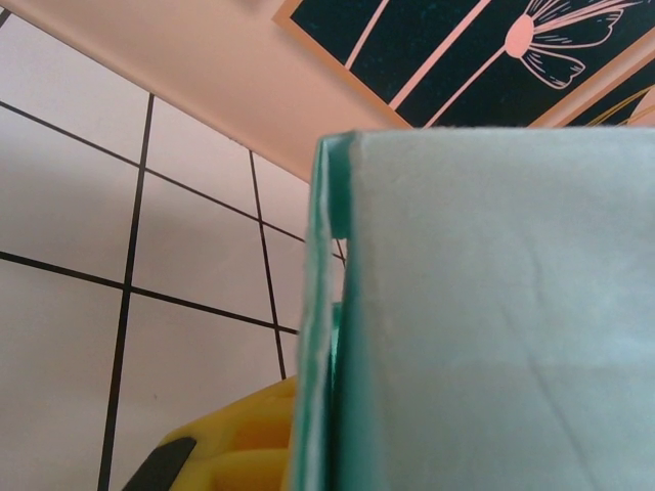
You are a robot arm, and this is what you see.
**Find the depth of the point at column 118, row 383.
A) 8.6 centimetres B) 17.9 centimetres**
B) 17.9 centimetres

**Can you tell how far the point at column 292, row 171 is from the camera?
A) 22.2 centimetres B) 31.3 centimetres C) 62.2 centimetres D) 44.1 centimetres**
D) 44.1 centimetres

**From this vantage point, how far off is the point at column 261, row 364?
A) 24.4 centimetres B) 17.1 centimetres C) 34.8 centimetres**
A) 24.4 centimetres

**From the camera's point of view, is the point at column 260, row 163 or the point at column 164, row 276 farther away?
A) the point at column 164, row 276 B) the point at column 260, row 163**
B) the point at column 260, row 163

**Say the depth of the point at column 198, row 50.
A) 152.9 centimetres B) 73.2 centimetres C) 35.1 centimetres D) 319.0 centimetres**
C) 35.1 centimetres

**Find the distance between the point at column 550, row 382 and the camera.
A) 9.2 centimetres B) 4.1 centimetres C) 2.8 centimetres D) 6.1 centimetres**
D) 6.1 centimetres

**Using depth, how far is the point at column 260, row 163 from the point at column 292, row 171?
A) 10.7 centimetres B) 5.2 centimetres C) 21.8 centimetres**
B) 5.2 centimetres

